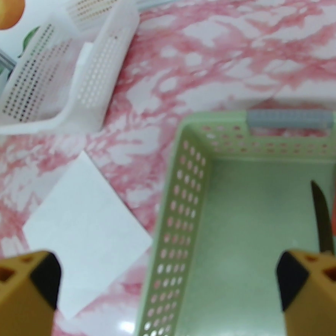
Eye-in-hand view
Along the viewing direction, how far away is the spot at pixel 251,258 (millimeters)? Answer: 245 mm
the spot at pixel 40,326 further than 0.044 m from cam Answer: Yes
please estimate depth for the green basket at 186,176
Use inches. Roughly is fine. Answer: 10 in
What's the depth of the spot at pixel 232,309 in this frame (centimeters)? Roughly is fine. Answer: 23 cm
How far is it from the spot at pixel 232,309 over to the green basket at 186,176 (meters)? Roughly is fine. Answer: 0.15 m
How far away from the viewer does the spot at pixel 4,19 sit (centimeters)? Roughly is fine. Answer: 53 cm
